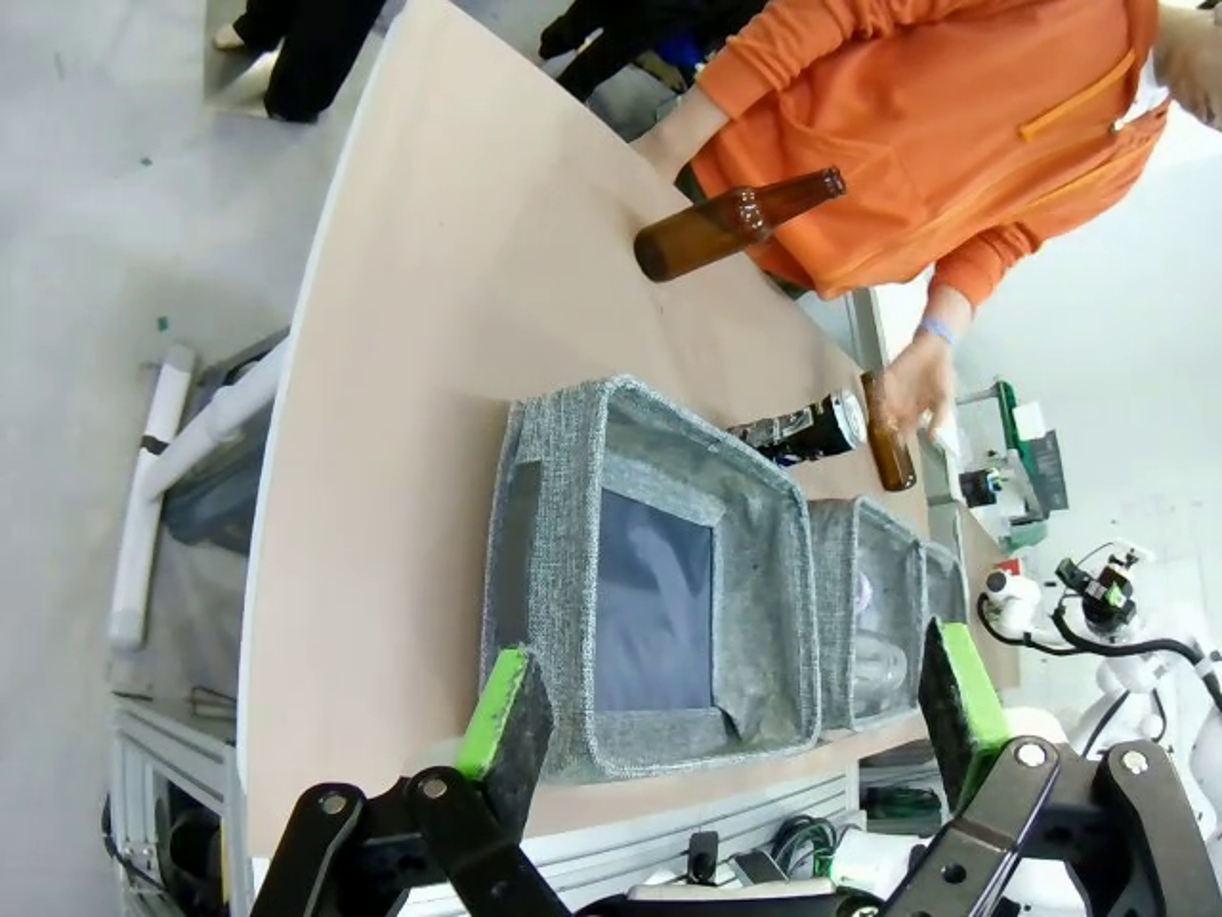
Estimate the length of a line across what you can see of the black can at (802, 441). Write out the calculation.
Physical span ≈ 4.6 cm
Edges: (792, 412), (809, 461)
Span in the image = √((809 − 792)² + (461 − 412)²) = 52 px
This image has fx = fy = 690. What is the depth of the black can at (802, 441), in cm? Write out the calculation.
Depth = focal length × physical span ÷ span in the image = 690 × 4.6 ÷ 52 = 61.0 cm
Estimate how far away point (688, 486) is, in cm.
55.4
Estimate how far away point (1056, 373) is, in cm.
256.7
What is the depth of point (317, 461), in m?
0.337
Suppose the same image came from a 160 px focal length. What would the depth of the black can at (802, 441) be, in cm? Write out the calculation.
Depth = focal length × physical span ÷ span in the image = 160 × 4.6 ÷ 52 = 14.2 cm
